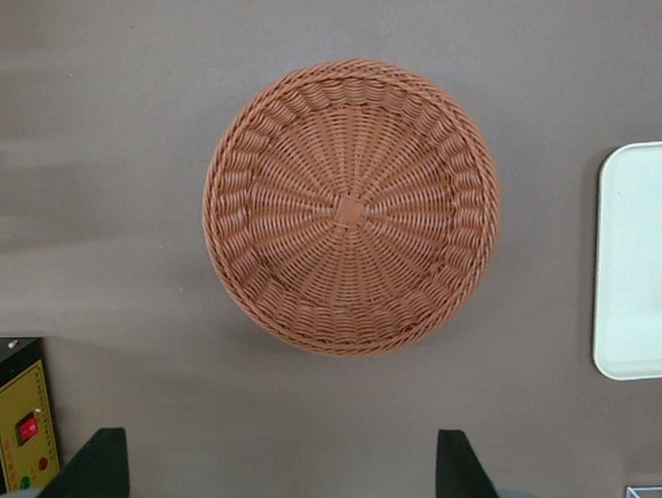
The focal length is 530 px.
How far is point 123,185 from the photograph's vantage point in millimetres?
577

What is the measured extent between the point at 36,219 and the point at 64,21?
21.3cm

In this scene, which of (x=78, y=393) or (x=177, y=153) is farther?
(x=78, y=393)

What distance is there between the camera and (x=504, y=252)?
0.586m

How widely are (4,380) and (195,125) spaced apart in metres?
0.330

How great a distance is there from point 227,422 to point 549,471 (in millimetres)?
398

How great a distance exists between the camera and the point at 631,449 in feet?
2.061

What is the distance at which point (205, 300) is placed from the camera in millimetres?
601

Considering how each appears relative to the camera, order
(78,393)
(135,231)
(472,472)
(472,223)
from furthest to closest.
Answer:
(78,393) > (135,231) > (472,223) > (472,472)

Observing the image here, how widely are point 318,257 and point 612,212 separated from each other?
1.059 feet

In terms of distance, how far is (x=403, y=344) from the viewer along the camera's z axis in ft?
1.803

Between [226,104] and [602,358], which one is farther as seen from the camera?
[602,358]

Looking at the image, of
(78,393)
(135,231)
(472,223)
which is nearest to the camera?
(472,223)

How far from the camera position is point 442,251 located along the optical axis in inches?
22.30

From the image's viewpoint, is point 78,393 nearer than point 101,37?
No

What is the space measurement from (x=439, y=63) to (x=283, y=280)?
28.1 cm

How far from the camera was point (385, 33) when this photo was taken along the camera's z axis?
545 millimetres

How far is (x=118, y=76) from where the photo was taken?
556 mm

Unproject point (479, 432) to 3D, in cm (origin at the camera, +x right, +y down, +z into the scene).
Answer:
(17.8, 22.0, 62.7)

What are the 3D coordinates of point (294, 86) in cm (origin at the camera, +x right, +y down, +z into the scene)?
(-3.5, -15.3, 50.2)

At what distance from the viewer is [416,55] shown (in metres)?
0.548

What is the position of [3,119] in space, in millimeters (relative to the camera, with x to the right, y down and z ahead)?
(-352, -140, 565)

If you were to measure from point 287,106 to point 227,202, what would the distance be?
113 mm
